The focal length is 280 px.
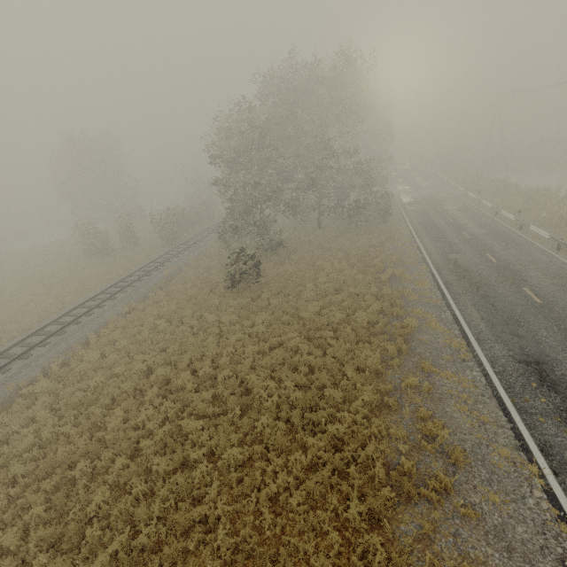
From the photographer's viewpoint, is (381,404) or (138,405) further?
(138,405)

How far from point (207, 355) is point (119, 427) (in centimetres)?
426

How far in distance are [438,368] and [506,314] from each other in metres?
4.98

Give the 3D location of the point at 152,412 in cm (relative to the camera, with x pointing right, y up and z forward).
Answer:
(-483, -477, 1048)

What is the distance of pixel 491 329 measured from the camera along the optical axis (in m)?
12.2

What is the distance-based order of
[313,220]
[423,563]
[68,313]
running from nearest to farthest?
[423,563] → [68,313] → [313,220]

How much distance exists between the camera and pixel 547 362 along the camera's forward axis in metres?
10.1

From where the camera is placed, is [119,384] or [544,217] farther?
[544,217]

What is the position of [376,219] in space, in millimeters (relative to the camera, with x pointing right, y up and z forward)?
(10504, 7218, 31859)

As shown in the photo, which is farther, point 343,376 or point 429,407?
point 343,376

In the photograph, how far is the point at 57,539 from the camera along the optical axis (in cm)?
744

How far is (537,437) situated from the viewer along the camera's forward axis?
26.0 ft

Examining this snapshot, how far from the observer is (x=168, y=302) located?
19.6 m

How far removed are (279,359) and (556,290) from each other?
1419cm

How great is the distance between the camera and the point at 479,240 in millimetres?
21344

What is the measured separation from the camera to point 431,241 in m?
22.8

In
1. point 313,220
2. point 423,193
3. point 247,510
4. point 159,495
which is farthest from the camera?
point 423,193

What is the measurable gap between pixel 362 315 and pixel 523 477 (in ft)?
26.5

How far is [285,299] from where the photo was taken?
17594 millimetres

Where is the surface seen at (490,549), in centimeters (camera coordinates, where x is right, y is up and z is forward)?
(447, -575, 612)

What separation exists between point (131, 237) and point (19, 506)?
96.3 ft
